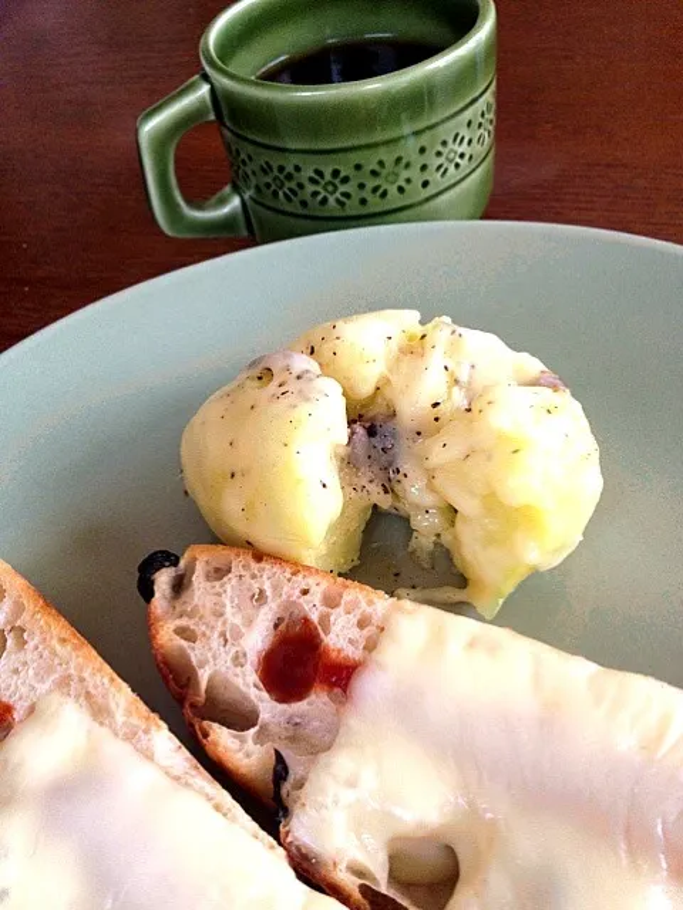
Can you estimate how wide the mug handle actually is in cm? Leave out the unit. 2.3
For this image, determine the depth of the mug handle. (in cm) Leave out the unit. 40.8
